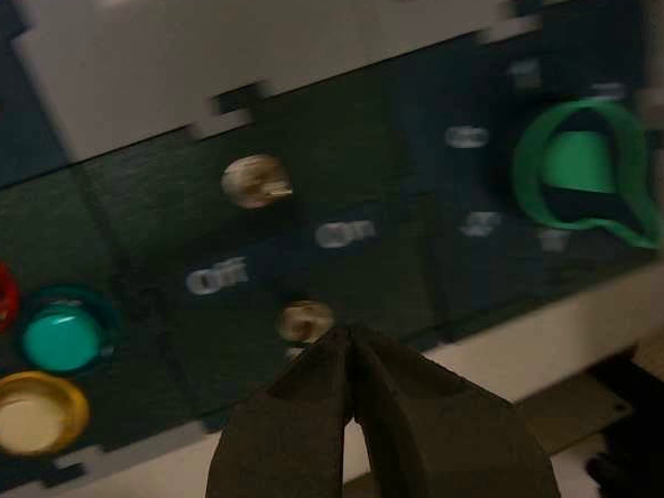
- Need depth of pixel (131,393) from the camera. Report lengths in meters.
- roughly 0.170 m
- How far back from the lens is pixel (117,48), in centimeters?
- roughly 14.0 cm
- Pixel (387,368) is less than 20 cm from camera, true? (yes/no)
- yes
